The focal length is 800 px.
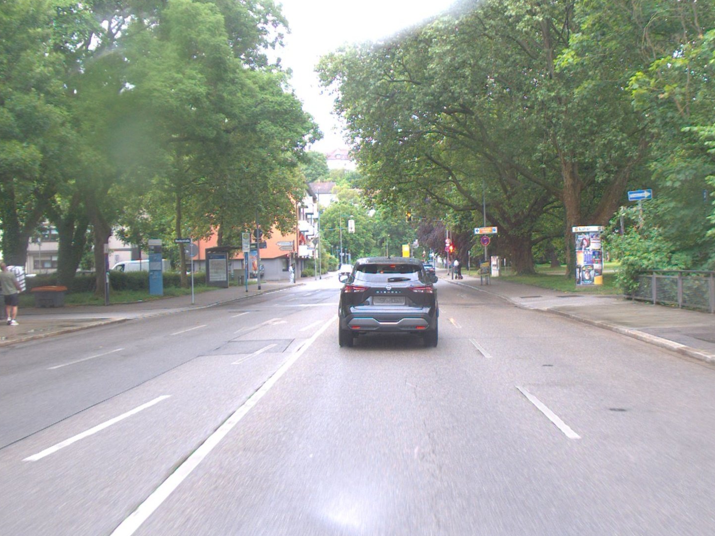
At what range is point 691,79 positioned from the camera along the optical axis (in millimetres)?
25788

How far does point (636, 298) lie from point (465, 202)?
45900 millimetres

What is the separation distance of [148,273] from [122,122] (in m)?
19.1

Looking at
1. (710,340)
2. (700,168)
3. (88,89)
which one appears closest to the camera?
(710,340)

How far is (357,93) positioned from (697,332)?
2692 cm

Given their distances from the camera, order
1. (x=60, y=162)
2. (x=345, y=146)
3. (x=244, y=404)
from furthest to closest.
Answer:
(x=345, y=146) → (x=60, y=162) → (x=244, y=404)

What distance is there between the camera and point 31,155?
22.1 meters

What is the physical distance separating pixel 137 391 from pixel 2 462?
3.44m

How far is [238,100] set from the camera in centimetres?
3301

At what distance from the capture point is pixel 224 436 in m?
7.09

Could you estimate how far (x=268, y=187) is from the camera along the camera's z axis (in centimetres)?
5096

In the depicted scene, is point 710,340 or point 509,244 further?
point 509,244

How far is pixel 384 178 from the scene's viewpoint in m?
56.7

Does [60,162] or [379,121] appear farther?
[379,121]

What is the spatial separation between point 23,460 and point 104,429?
4.02 ft

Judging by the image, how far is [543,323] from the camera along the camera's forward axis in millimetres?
19657

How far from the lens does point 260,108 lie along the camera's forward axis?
120 ft

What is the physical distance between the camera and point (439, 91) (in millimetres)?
37671

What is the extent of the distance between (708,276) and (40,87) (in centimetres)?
2024

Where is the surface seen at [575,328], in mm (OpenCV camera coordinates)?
(4998, 1333, 18053)

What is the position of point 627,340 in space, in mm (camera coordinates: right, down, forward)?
(5121, 1318, 14867)

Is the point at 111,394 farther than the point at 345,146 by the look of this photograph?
No

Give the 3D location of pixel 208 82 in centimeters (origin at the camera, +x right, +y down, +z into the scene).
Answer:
(-550, -654, 2978)
